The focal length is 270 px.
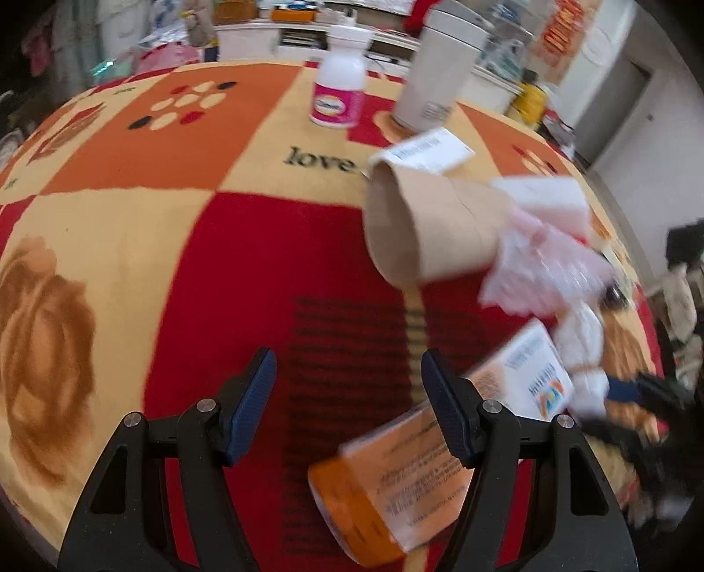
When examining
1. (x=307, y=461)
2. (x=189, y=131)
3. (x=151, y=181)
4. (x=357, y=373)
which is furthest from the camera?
(x=189, y=131)

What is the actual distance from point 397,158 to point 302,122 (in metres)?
0.11

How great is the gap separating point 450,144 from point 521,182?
7.6 cm

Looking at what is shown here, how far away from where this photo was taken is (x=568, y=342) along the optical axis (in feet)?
0.41

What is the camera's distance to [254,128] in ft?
0.68

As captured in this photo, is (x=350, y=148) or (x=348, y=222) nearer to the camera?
(x=348, y=222)

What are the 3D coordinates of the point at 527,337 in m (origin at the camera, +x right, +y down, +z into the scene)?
(0.102, 0.028, 0.129)

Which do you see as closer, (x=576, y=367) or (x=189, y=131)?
(x=576, y=367)

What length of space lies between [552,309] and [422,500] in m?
0.14

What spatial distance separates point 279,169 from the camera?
18.3cm

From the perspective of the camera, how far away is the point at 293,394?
0.373 ft

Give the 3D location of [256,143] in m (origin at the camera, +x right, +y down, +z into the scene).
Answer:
(-0.077, -0.121, 0.196)

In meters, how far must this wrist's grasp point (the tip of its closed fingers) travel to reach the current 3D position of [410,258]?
0.06

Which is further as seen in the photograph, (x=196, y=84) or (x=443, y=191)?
(x=196, y=84)

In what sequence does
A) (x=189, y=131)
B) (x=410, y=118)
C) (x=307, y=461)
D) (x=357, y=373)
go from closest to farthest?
(x=307, y=461) → (x=357, y=373) → (x=189, y=131) → (x=410, y=118)

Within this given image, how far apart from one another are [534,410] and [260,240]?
0.18 meters

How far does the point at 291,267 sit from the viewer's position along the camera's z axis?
14.5cm

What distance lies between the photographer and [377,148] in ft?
0.73

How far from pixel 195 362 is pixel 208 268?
0.05 metres

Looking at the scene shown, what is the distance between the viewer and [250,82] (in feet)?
0.88

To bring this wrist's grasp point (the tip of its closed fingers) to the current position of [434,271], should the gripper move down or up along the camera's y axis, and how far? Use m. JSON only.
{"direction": "up", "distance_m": 0.042}

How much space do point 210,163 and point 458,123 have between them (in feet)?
1.04

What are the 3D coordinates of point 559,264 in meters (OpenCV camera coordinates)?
(0.125, -0.014, 0.125)

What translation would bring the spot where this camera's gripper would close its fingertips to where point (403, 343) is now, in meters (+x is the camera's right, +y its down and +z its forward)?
(0.029, -0.006, 0.006)

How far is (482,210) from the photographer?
12.9 cm

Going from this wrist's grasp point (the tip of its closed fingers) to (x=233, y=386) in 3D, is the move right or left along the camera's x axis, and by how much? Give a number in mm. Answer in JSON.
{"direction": "left", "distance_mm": 39}

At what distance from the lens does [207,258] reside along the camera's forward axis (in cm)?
13.7
